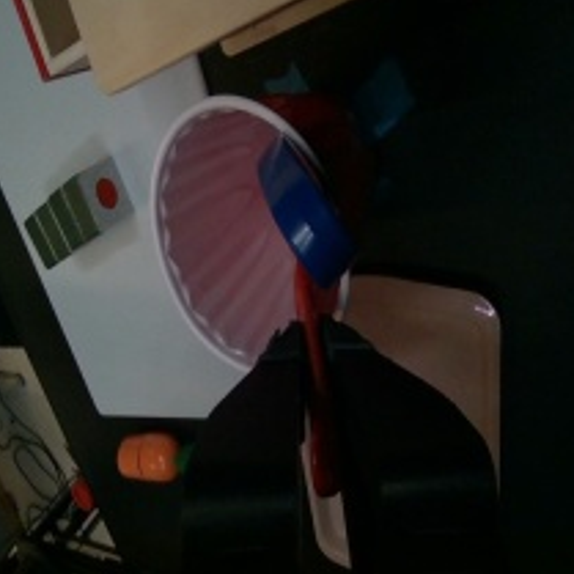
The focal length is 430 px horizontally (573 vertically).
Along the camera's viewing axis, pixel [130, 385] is 0.457 m out.
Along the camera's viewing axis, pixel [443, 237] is 0.259 m out.
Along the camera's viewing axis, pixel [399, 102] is 0.239 m out.
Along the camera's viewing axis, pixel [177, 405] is 0.433 m out.
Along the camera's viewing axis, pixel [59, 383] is 0.523 m out.
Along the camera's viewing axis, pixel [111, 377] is 0.470 m out.
